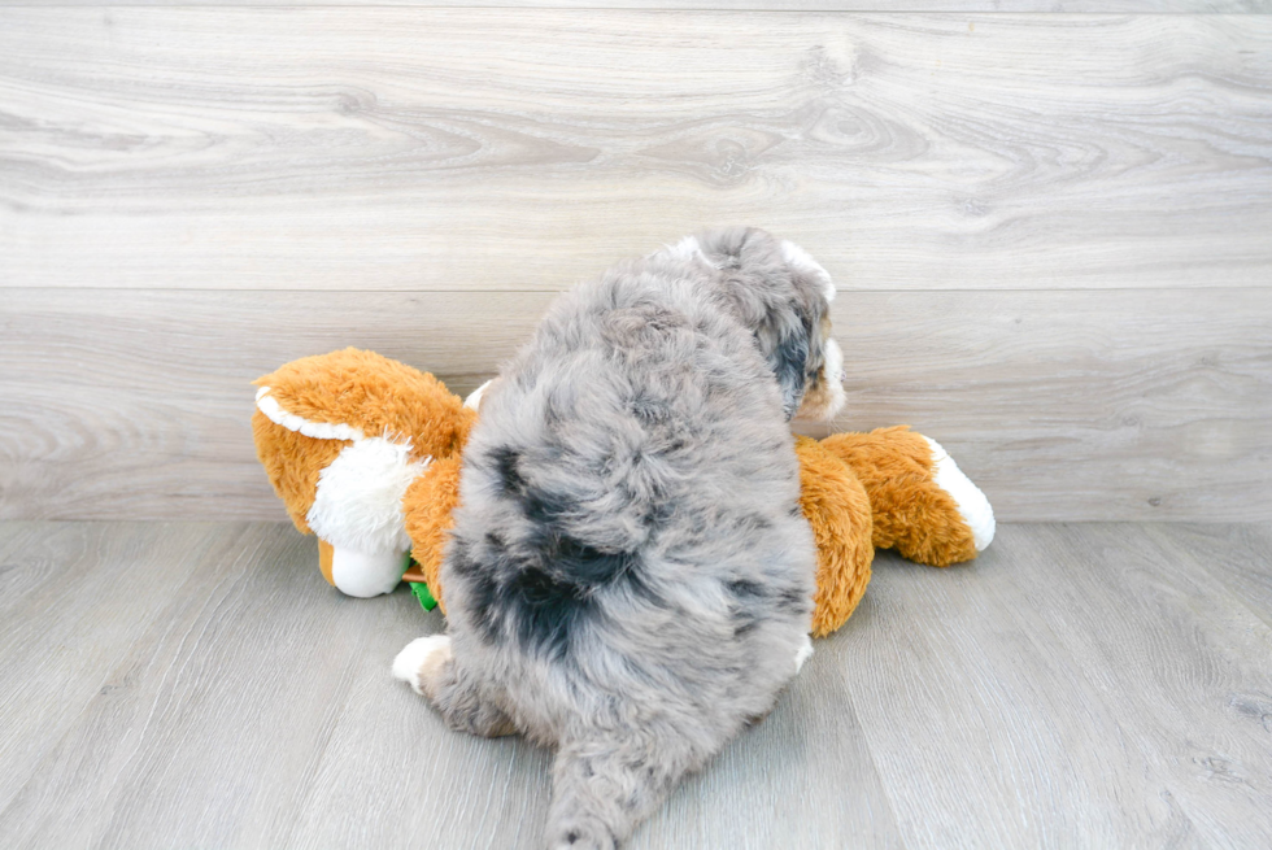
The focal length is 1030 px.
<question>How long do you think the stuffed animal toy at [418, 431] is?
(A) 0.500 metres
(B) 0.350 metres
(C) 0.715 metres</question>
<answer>A</answer>
